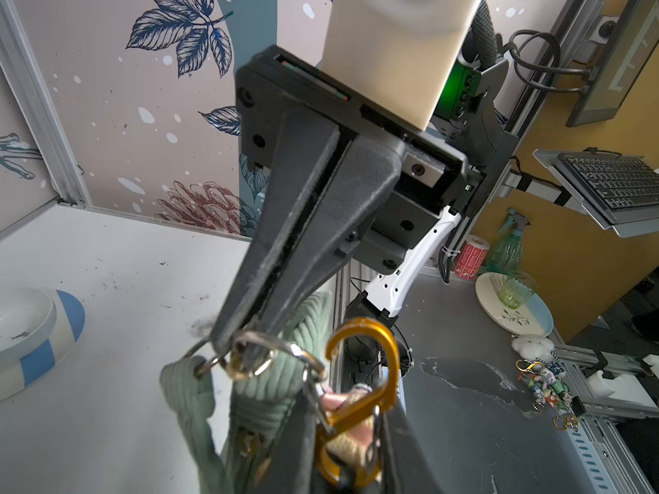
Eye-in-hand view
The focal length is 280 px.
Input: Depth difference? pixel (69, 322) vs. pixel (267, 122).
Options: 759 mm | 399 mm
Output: 399 mm
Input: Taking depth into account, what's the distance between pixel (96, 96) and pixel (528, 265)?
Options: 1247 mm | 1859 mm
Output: 1247 mm
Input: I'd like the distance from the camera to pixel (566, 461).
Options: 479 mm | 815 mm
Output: 479 mm
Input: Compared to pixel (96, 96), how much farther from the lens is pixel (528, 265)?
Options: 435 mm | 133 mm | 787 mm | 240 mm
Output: 240 mm
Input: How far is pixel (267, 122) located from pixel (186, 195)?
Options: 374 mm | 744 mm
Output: 744 mm
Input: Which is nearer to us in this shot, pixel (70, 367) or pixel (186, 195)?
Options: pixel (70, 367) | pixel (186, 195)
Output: pixel (70, 367)
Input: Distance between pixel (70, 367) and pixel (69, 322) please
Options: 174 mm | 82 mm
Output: 82 mm
